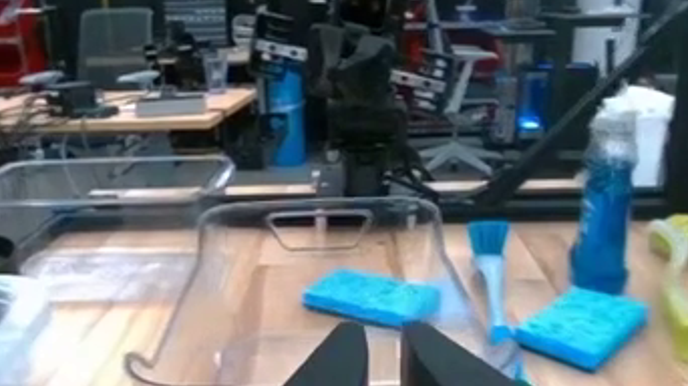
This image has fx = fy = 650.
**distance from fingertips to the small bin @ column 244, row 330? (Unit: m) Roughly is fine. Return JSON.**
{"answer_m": 0.42}

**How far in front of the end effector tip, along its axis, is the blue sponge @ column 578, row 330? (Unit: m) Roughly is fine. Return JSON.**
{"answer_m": 0.33}

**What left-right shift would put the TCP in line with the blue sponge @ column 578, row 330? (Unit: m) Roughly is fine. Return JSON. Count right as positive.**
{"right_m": 0.17}

